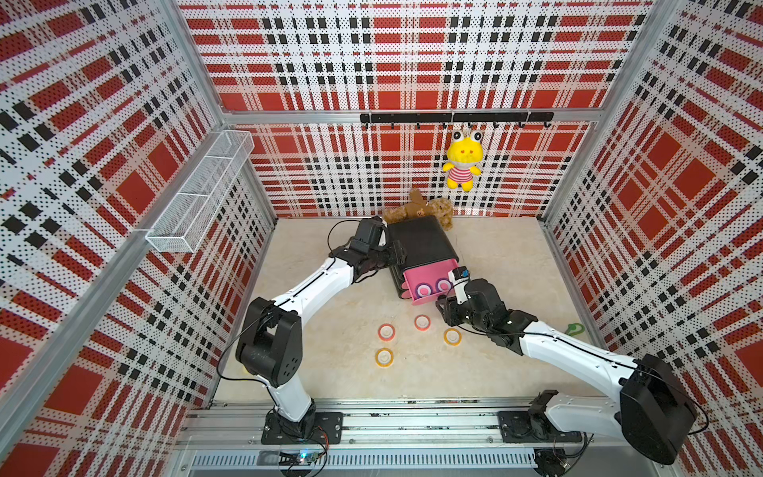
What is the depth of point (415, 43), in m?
0.778
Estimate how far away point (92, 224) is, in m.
0.543
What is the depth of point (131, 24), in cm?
62.6
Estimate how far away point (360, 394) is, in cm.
81.6
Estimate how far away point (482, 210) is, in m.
1.272
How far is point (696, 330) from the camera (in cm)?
65.7
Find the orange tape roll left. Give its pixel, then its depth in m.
(384, 357), 0.868 m
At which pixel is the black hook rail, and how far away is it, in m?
(520, 118), 0.902 m
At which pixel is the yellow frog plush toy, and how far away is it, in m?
(464, 153), 0.936 m
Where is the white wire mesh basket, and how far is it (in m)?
(180, 227), 0.697 m
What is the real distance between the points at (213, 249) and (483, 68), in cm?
96.3
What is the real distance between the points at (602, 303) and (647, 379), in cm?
56.7
